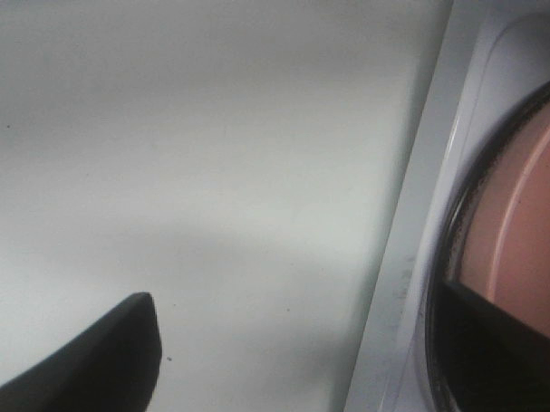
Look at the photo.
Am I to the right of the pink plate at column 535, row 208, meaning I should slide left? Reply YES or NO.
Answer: NO
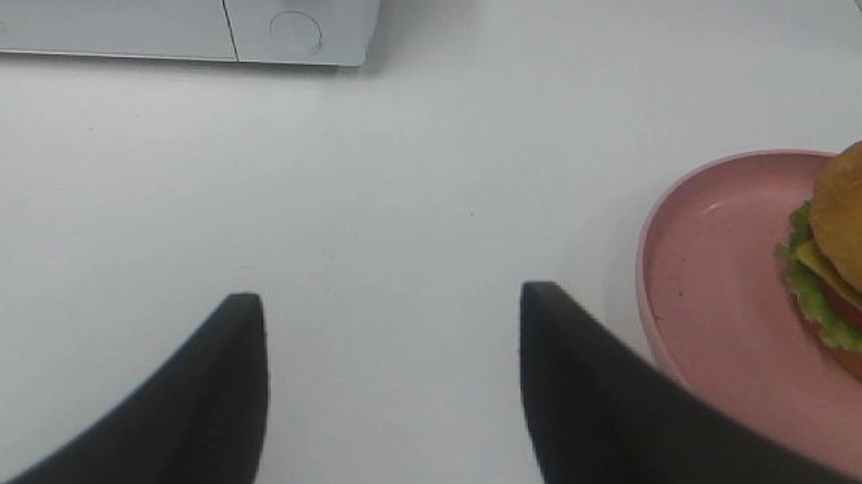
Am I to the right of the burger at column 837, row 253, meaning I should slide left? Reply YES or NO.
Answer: NO
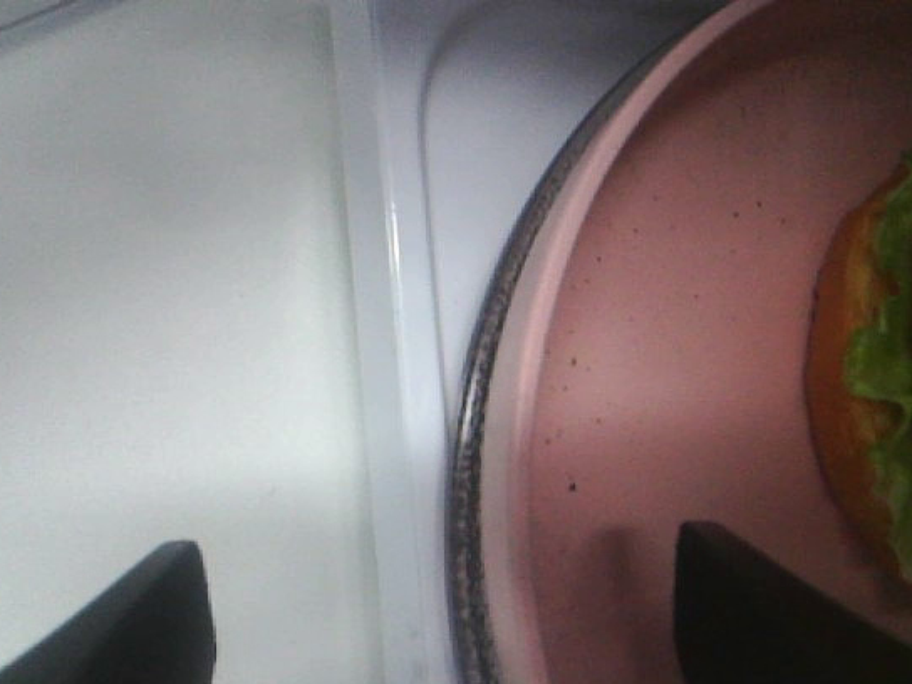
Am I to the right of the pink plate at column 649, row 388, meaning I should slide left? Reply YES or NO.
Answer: NO
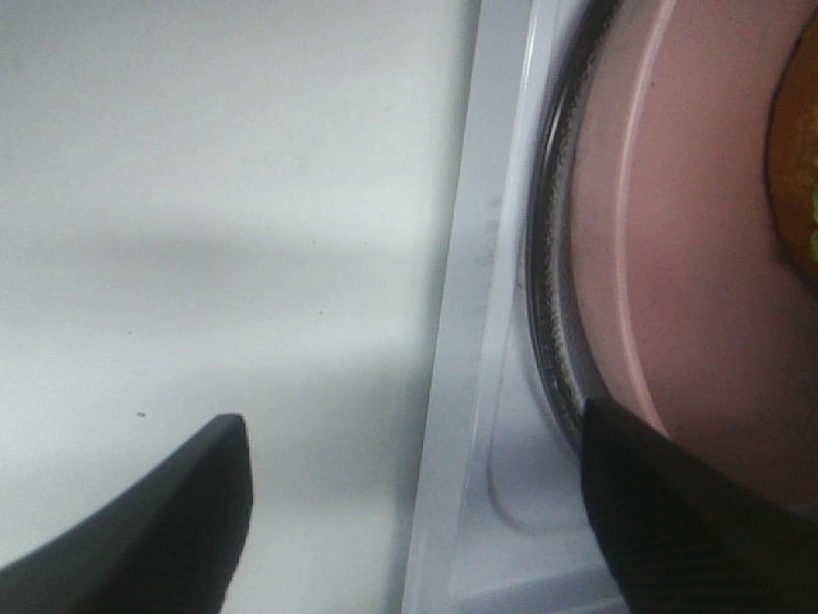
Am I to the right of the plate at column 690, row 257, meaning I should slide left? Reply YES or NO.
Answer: NO
